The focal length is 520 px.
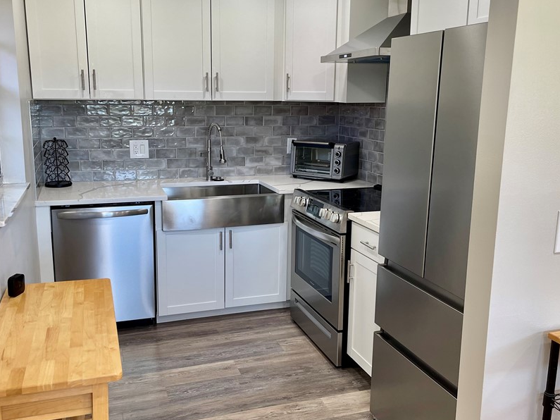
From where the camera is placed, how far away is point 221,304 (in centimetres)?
350

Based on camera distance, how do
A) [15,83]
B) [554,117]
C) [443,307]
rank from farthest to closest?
1. [15,83]
2. [443,307]
3. [554,117]

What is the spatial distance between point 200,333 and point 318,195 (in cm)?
117

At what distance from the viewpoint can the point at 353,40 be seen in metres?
3.06

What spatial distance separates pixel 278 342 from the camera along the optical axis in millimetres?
3244

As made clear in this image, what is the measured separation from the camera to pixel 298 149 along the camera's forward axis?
3.82 metres

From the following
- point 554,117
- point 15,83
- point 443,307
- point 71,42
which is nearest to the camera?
point 554,117

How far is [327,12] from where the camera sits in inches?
134

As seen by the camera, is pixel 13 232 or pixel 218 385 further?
pixel 218 385

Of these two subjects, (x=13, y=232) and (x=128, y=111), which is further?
(x=128, y=111)

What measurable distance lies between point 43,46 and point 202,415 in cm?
232

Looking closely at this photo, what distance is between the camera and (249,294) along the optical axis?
3.55 m

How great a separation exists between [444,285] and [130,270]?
2074 millimetres

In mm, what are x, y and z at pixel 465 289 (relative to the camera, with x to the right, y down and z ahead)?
(610, 261, 1726)

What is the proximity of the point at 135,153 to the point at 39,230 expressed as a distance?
94 centimetres

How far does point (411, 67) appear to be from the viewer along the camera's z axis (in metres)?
1.99

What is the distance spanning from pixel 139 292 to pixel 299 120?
70.8 inches

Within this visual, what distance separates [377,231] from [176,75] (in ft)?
5.88

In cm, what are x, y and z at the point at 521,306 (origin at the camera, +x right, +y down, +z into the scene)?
(73, 29, 159)

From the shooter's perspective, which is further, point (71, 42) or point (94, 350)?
point (71, 42)

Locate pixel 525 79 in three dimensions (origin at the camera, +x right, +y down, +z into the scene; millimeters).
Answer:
(672, -357, 1428)

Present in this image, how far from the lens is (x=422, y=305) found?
6.56ft

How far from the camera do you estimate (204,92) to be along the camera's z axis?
11.4 feet
